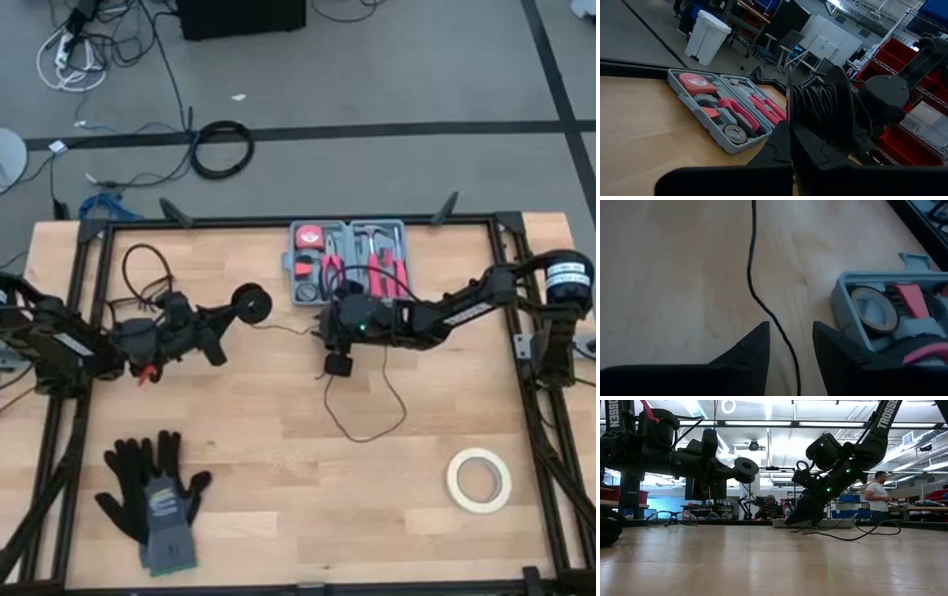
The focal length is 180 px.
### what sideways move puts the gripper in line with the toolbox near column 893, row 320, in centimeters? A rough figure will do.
right 8

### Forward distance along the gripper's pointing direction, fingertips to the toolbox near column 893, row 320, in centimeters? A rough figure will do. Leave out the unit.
3

